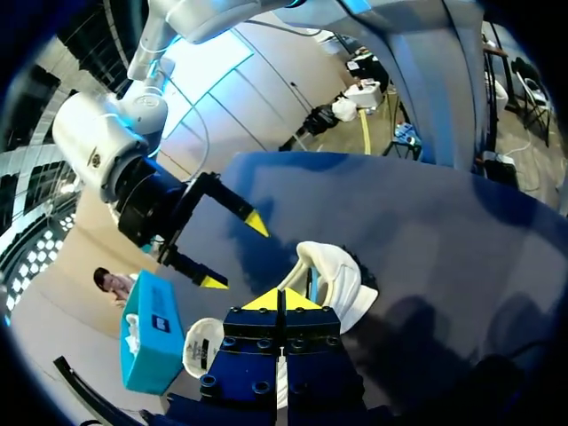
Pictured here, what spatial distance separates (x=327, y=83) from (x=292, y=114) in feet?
2.451

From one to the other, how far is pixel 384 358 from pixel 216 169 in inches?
87.00

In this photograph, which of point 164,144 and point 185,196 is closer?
point 185,196

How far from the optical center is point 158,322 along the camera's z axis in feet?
1.236

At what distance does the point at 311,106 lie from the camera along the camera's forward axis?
2.208m

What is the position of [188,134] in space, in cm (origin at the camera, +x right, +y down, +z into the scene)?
(-101.1, -89.3, 169.9)

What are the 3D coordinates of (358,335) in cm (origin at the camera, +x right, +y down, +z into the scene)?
(9.9, 15.4, 19.6)

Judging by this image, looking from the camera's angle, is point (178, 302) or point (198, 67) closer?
point (178, 302)

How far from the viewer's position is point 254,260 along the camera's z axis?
1.321ft

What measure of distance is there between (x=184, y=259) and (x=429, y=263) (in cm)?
32.3

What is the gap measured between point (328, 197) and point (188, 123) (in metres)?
1.911

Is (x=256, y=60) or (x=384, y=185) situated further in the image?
(x=256, y=60)

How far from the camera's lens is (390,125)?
1441mm

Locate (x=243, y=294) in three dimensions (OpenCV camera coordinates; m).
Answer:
(-0.081, 0.161, 0.364)

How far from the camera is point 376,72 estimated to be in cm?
150.0

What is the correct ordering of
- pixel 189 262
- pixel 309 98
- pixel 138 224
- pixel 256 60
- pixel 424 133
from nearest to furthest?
pixel 138 224
pixel 189 262
pixel 424 133
pixel 256 60
pixel 309 98

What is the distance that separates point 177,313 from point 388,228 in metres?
0.624

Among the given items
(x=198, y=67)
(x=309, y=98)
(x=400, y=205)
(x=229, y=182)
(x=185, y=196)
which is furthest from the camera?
(x=309, y=98)

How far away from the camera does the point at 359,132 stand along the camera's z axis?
1.678 m

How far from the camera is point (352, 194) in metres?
0.332

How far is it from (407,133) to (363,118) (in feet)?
3.984

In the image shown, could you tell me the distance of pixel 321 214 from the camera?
35.5 centimetres

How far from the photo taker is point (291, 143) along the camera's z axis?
2.319m
